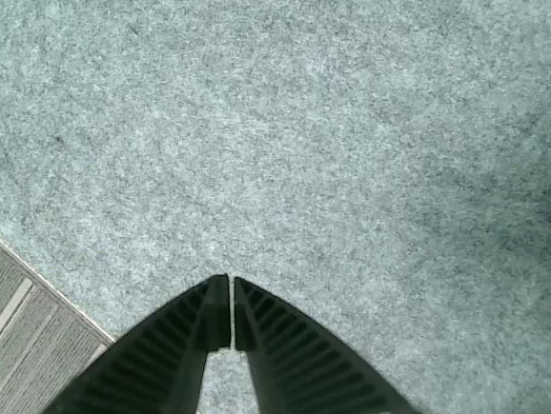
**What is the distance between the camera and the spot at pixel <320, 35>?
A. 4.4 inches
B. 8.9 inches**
B. 8.9 inches

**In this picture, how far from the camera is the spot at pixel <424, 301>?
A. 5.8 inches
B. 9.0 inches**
B. 9.0 inches

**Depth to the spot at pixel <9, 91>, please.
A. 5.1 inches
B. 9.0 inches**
B. 9.0 inches

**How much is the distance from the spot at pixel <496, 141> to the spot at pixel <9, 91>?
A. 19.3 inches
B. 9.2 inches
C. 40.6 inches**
B. 9.2 inches

